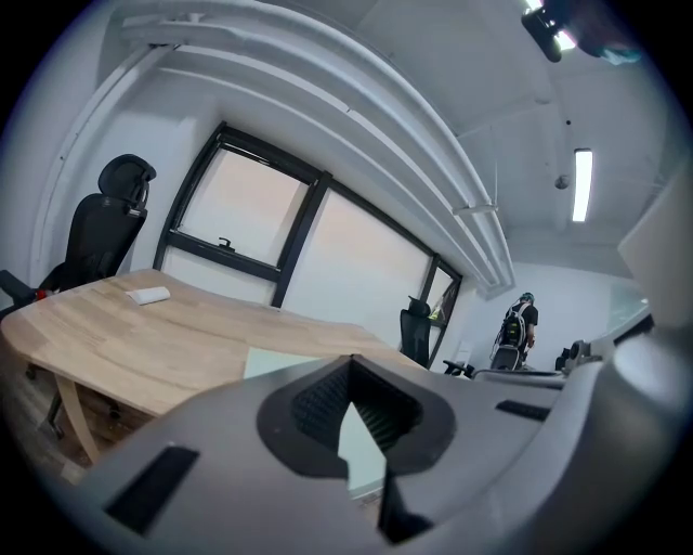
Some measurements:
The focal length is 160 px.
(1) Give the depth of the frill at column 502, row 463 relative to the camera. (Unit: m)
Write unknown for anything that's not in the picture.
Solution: unknown
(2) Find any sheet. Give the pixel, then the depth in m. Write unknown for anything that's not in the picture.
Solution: column 276, row 362, 0.32 metres
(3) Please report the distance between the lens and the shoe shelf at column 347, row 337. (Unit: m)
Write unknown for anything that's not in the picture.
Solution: unknown
